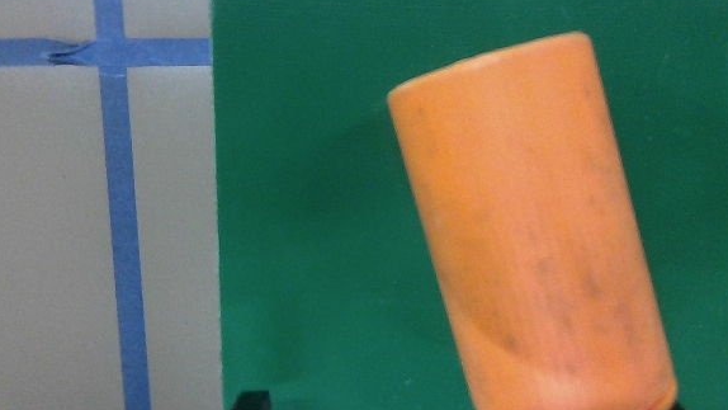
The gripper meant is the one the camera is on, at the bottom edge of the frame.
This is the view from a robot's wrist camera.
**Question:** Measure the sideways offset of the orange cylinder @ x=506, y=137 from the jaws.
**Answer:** 0.9 centimeters to the right

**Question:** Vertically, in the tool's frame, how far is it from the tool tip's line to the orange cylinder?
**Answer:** 7.2 centimeters up

